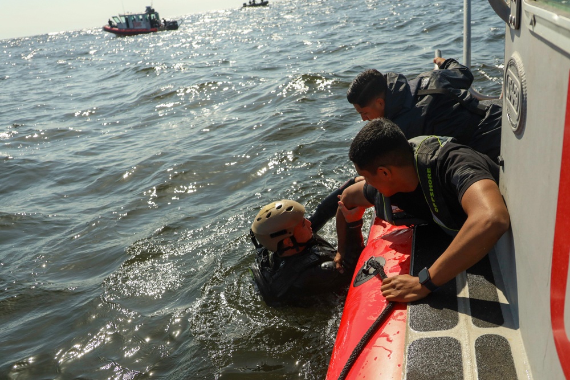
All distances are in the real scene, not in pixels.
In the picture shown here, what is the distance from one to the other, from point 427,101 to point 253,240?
5.54ft

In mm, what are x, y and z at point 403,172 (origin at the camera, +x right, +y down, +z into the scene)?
(647, -96, 2795)

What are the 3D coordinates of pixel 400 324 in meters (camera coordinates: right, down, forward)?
(0.54, 0.63, 2.41)

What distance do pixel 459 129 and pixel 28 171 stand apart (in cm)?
844

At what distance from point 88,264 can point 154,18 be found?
51123mm

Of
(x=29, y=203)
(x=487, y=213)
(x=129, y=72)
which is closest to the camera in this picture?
(x=487, y=213)

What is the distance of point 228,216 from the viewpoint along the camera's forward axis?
6254mm

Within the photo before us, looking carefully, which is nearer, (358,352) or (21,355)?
(358,352)

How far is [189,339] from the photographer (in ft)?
13.5

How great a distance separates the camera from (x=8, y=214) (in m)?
7.53

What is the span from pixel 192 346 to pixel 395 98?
2502 millimetres

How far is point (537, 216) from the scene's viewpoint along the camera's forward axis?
1663mm

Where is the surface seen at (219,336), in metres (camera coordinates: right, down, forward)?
(-0.52, 1.16, 4.05)

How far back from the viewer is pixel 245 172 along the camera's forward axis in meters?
7.73

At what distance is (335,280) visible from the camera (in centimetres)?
380

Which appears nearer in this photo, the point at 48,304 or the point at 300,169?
the point at 48,304

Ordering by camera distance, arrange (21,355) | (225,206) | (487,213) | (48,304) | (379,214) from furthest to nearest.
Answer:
(225,206) → (48,304) → (21,355) → (379,214) → (487,213)

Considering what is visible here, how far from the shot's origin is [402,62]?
12.2 m

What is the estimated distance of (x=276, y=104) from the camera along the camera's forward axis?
11.3 m

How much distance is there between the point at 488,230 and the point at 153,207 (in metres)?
5.61

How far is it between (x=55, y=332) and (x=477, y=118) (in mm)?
4025

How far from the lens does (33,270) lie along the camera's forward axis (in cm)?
580

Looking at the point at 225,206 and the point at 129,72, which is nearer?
the point at 225,206
